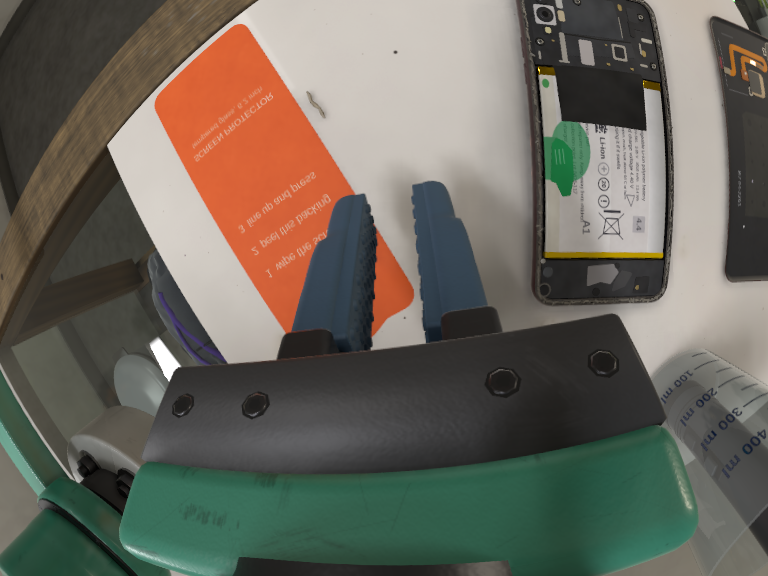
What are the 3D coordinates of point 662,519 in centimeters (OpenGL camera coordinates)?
(2.9, -2.4, -2.5)

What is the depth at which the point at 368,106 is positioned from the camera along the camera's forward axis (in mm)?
149

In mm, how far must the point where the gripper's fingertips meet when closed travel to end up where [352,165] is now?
51

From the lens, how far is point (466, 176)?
15.2 cm

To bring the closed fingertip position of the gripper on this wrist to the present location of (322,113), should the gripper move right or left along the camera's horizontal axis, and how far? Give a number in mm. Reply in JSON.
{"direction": "left", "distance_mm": 31}

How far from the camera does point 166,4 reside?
0.463 ft

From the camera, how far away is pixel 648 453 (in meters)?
0.03

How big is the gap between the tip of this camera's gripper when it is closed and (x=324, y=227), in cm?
5.6

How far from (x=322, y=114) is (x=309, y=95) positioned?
11 mm

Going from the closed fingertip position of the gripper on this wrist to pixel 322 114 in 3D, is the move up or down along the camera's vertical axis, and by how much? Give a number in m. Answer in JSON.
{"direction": "up", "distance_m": 0.053}

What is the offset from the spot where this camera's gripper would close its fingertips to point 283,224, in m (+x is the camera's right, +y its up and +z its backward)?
(-0.050, 0.005, -0.048)

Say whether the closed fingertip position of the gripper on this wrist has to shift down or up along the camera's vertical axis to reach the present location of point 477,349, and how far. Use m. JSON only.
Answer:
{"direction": "down", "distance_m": 0.033}

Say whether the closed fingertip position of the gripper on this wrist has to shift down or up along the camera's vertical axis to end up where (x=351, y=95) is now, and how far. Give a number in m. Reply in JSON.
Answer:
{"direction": "up", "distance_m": 0.061}

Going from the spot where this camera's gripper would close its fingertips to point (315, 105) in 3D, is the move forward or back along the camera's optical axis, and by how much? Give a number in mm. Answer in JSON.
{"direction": "forward", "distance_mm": 31}

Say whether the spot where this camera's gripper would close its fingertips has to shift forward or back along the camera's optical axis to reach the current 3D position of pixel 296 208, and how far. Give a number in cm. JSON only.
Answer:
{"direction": "forward", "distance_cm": 4.6}

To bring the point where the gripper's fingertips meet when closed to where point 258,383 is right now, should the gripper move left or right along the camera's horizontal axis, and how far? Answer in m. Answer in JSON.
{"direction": "left", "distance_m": 0.023}

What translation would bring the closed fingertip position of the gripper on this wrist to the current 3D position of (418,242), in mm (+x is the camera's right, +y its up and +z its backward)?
(5, -14, 32)

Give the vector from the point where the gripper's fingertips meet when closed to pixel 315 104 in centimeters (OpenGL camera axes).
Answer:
(-3.4, 5.7, -3.1)
